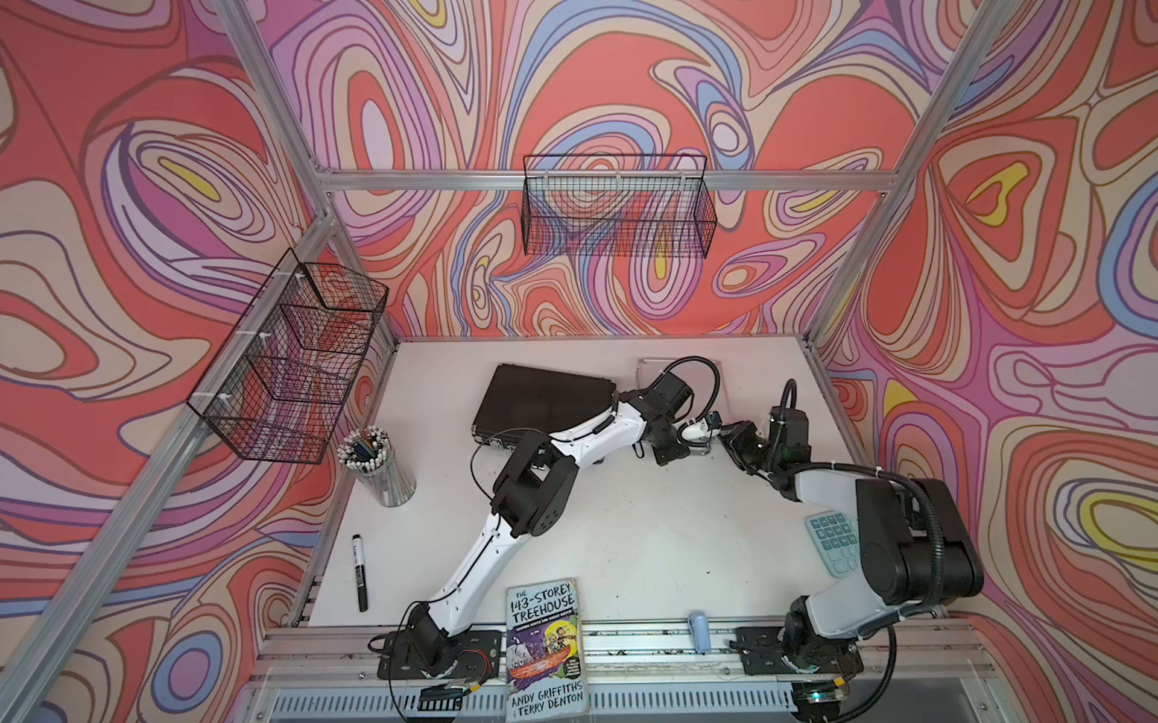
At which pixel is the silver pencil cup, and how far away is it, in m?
(374, 461), 0.790 m
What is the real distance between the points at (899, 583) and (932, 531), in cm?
10.0
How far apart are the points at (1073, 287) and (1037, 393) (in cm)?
15.4
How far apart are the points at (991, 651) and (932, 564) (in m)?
0.54
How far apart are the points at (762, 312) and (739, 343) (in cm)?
10.3
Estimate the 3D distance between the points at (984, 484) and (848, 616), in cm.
38.4
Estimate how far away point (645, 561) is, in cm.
84.8
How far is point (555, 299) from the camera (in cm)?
116.6
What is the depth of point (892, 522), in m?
0.48
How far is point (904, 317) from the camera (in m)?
0.91
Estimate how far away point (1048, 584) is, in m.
0.64
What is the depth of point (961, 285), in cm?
77.4
